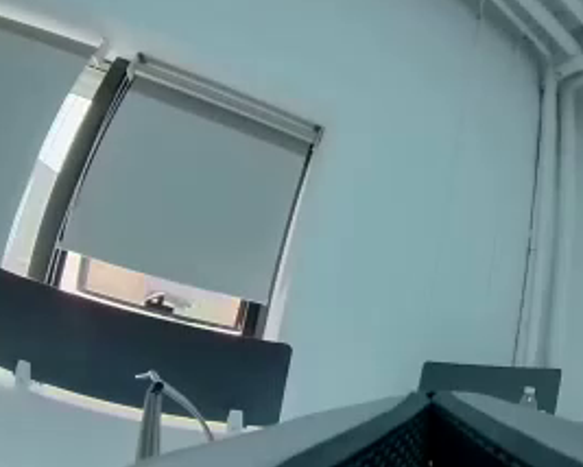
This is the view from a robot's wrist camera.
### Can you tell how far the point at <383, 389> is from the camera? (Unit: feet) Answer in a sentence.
It's roughly 3.5 feet from the lens.

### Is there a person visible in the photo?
No

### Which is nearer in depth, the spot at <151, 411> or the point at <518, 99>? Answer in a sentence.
Pretty sure it's the spot at <151, 411>.

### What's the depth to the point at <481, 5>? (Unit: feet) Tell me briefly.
4.7 feet from the camera.

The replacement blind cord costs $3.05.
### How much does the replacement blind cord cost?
The replacement blind cord costs $3.05.

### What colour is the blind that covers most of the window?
Grey

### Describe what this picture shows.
A tilted view of a room with pale walls, a window mostly covered by a roller blind, dark panels below it, and pipes running up the corner on the right.

